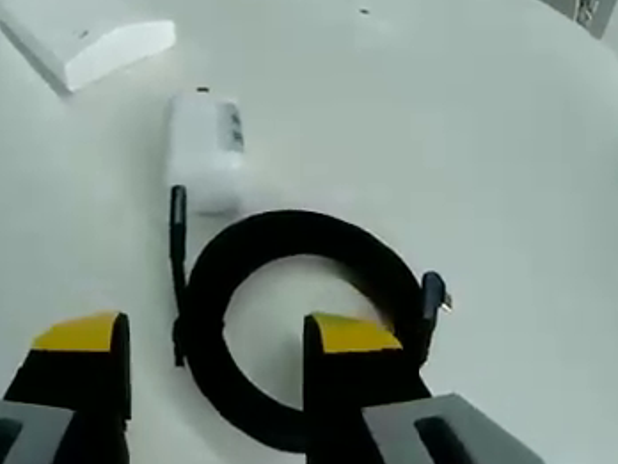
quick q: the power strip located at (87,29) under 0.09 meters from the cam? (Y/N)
N

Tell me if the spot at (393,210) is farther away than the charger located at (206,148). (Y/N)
Y

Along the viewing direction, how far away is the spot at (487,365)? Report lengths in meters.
Depth: 0.156 meters.

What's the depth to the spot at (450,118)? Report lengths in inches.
I'd say 9.9 inches.

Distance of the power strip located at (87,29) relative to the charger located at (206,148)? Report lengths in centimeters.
Looks like 15.5 centimeters.

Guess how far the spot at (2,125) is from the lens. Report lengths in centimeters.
I'd estimate 17.8 centimeters.

